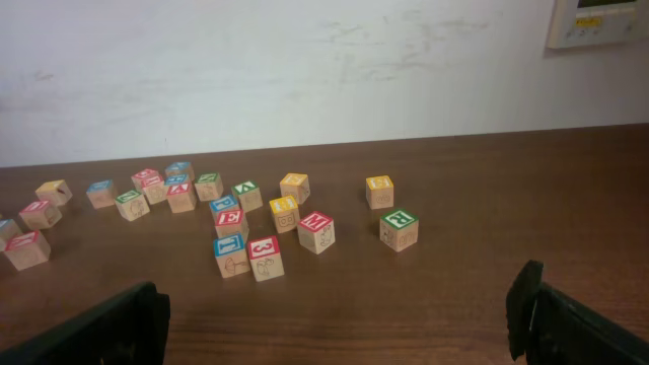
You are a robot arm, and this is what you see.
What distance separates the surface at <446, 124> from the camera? 59.6 centimetres
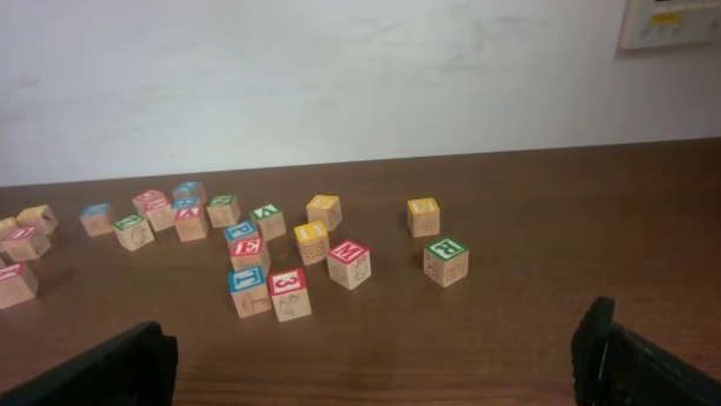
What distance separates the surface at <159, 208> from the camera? 48.2 centimetres
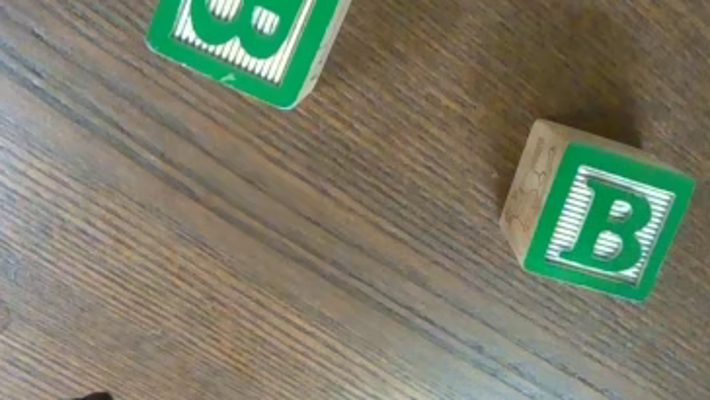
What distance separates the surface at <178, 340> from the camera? 17.6 centimetres
